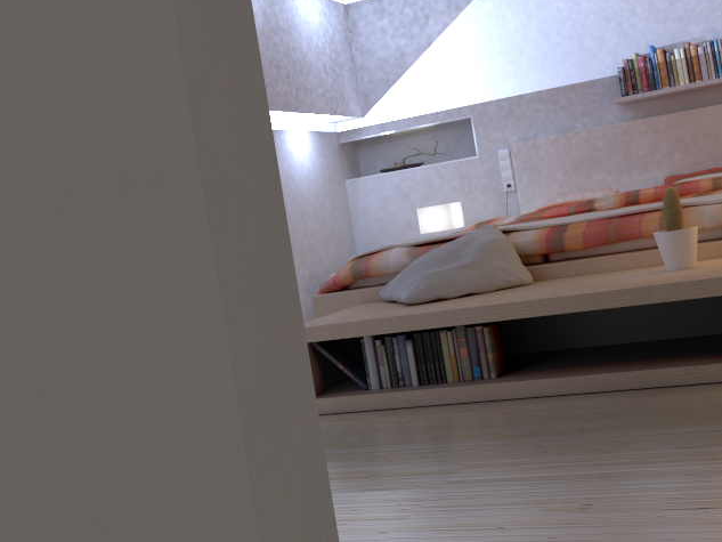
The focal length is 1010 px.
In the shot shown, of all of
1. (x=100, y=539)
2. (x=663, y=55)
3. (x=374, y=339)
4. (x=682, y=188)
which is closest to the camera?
(x=100, y=539)

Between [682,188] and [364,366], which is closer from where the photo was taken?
[364,366]

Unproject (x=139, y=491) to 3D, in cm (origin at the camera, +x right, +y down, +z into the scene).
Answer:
(-30, 30, 139)

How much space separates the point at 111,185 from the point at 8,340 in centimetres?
29

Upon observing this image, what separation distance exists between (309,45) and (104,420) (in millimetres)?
5460

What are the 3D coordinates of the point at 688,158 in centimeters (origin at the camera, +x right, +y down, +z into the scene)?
(205, -71, 631)

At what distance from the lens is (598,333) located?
3628mm

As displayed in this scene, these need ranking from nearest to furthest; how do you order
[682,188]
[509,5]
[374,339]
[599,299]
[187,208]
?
[187,208] < [599,299] < [374,339] < [682,188] < [509,5]

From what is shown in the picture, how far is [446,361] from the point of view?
3.37m

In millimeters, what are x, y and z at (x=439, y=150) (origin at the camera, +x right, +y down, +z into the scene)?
(577, -887, 7373)

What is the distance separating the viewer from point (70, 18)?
1353 millimetres

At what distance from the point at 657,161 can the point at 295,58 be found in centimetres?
239

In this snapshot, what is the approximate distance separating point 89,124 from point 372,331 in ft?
6.87

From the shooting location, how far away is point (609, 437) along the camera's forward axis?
2541mm

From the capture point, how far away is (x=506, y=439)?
2.70 meters

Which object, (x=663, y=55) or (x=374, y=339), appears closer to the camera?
(x=374, y=339)

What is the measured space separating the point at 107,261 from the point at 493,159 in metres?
5.73

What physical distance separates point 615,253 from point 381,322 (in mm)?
1015

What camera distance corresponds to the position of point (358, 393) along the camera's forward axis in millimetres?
3469

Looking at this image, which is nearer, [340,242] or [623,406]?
[623,406]

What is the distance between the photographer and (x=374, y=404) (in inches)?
134

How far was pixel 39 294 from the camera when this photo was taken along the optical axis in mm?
1423

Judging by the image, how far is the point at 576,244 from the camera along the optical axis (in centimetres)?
380
